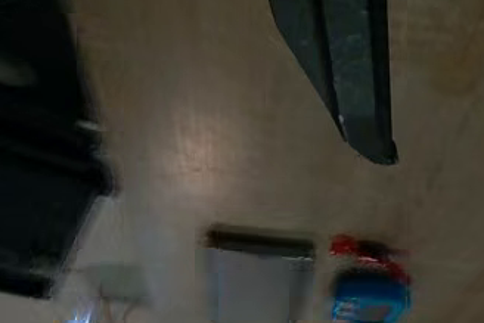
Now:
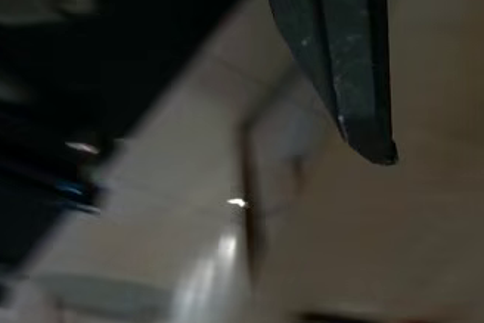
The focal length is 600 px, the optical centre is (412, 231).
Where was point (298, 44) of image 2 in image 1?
on the gripper
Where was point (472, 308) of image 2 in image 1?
[413, 215]
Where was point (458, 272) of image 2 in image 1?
hidden
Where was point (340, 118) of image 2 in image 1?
on the gripper
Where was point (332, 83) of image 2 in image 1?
on the gripper
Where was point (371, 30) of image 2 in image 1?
on the gripper
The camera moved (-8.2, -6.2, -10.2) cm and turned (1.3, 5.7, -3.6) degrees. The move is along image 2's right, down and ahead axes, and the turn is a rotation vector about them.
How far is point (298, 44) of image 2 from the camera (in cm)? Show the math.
Same point in image 1: it moves with the camera, so can't triangulate
Estimated depth ≈ 7.7 cm
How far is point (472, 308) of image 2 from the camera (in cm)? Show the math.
Same point in image 1: (413, 215)
Lens distortion: small
Without the rotation = (413, 215) rotated by (-1.3, -5.7, 3.6) degrees = (354, 227)
Disparity in x = 354 - 472 = -118 px
Pixels from centre = 354 - 412 = -58 px
Depth = (focal length · move right - pixels from centre · move ahead) / disparity = (600 · (-8.2) - (-58) · (-10.2)) / (-118) = (-4920 - 591.6) / (-118) = -5511.6 / (-118) = 46.7 cm
